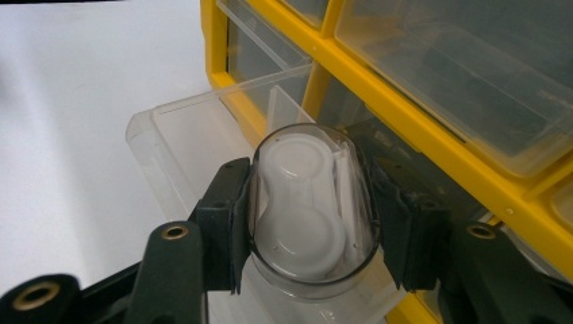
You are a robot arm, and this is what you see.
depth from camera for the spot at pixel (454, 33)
11.0 cm

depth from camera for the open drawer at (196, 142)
25.5 cm

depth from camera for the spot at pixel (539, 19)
8.9 cm

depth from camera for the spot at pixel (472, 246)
5.9 cm

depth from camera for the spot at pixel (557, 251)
10.0 cm

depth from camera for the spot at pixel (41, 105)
25.2 cm

